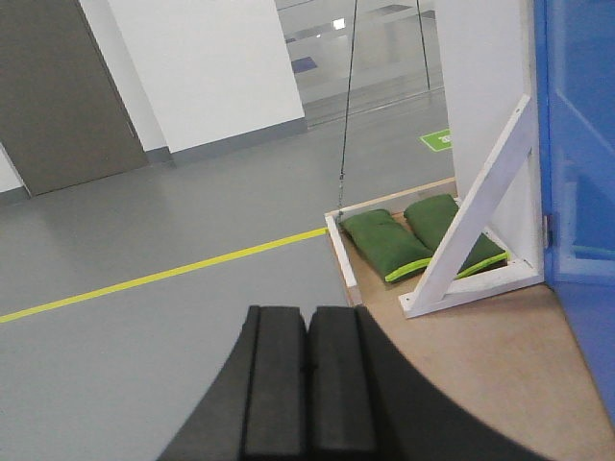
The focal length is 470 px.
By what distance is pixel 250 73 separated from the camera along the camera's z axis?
3.06m

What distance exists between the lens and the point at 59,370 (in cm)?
163.6

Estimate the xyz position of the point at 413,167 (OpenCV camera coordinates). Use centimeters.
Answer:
(51.7, -23.8, 235.4)

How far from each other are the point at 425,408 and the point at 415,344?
4.202 feet

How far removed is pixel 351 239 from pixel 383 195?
43.2 centimetres

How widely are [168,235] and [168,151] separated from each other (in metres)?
1.30

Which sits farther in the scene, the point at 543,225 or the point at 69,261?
the point at 69,261

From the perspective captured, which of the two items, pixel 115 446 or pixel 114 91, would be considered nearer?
pixel 115 446

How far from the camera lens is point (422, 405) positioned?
0.08 meters

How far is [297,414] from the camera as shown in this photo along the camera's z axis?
0.269 feet

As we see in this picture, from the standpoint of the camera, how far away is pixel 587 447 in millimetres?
940

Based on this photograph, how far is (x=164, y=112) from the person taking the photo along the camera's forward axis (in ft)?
10.26

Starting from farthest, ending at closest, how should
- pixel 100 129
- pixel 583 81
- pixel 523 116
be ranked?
1. pixel 100 129
2. pixel 523 116
3. pixel 583 81

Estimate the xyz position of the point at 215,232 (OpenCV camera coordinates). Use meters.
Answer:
(-0.446, 0.084, 2.244)

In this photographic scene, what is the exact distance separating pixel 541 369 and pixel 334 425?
121.6 centimetres

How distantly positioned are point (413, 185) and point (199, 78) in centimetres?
164.7

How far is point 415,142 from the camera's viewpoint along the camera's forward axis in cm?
261.3

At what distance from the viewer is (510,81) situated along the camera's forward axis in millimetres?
1202

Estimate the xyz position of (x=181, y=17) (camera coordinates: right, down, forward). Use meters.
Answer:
(-0.786, -1.210, 2.903)

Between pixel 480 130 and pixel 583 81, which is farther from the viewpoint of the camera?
pixel 480 130

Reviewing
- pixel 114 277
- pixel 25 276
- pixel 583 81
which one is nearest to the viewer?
pixel 583 81

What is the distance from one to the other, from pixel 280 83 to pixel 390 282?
6.431 ft

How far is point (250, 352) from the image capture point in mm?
97
